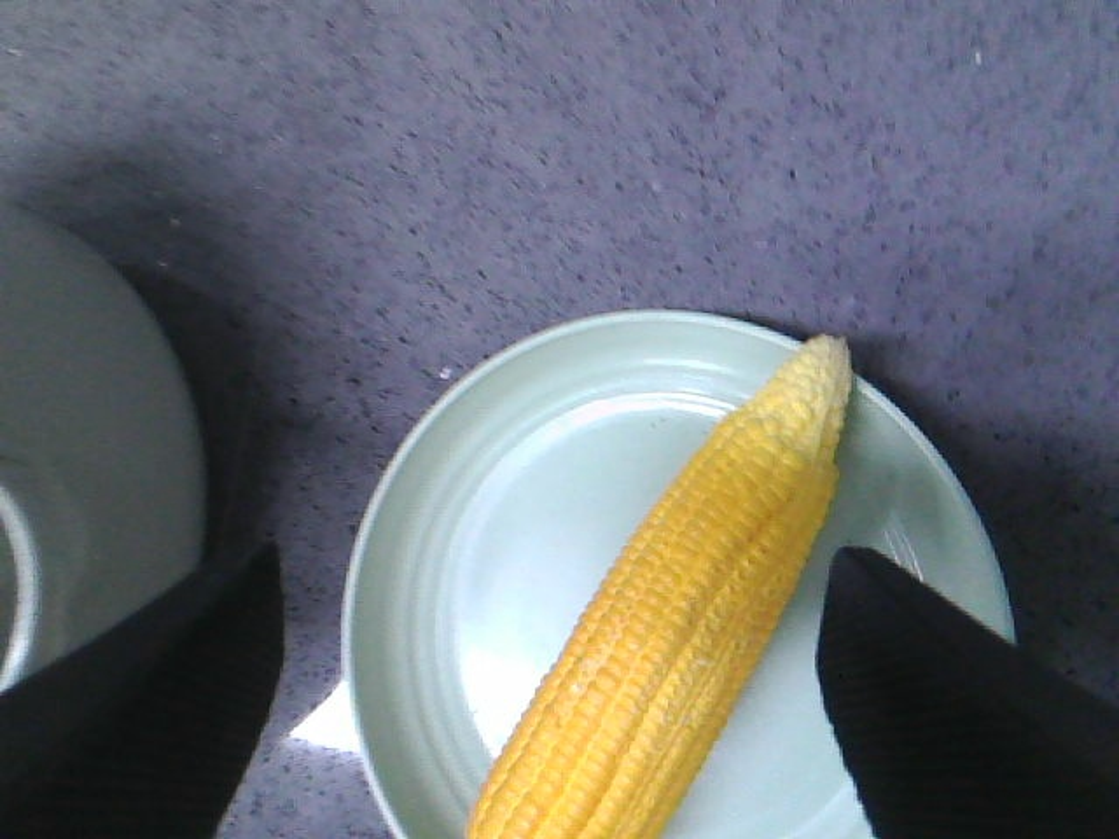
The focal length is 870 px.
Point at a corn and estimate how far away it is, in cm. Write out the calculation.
Position in the image: (612, 741)
Endpoints: (614, 565), (762, 651)
Size in the image = sqrt((762 - 614)^2 + (651 - 565)^2) = 171 px
Physical size ≈ 4.3 cm
Depth = focal length * physical size / size in the image = 870 * 4.3 / 171 = 21.9 cm
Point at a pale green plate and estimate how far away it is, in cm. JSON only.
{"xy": [507, 506], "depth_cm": 29.3}
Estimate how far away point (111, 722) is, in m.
0.08
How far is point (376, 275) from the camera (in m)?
0.33
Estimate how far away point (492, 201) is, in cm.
32.6
